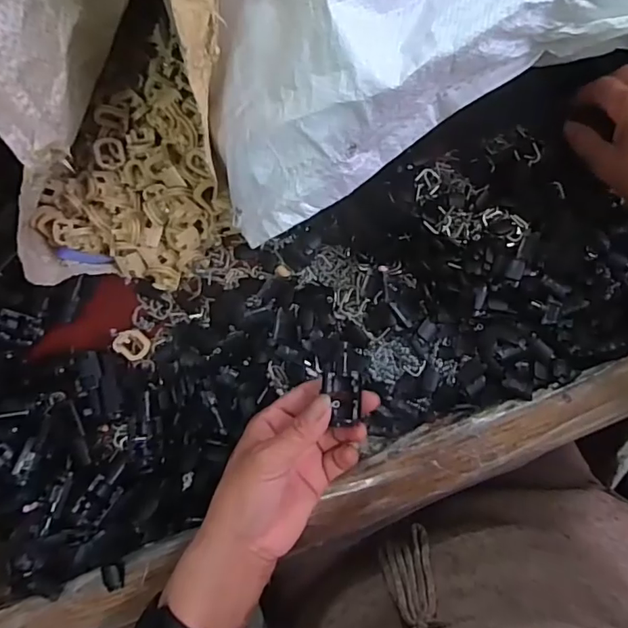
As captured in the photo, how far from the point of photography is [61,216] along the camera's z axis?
1.410ft

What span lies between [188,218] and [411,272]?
183mm

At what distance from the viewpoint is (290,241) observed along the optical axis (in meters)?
0.425

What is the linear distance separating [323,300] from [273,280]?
0.147 feet

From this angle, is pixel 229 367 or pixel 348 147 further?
pixel 229 367

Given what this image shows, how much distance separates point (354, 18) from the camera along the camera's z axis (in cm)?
28.2

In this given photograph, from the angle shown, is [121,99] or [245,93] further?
[121,99]

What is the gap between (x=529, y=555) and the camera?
38.3cm

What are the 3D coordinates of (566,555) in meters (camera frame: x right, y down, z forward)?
(0.195, 0.185, 0.386)

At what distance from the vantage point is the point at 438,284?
1.250 feet

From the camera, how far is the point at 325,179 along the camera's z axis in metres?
0.333

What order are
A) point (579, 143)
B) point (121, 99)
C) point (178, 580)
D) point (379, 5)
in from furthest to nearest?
point (121, 99), point (579, 143), point (178, 580), point (379, 5)

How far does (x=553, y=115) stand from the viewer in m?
0.395

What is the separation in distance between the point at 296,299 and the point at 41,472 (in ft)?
0.769

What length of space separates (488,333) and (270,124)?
222 mm

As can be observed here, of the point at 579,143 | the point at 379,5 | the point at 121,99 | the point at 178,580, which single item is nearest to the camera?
the point at 379,5

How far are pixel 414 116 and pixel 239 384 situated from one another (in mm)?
242

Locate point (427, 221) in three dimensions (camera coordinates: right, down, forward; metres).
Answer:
(0.089, -0.073, 0.385)

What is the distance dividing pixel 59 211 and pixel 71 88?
0.126 m

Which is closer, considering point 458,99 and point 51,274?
point 458,99

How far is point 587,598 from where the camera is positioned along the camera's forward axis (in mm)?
363

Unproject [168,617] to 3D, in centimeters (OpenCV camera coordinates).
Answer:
(-8.2, 17.3, 31.2)

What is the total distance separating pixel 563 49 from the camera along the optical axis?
290mm
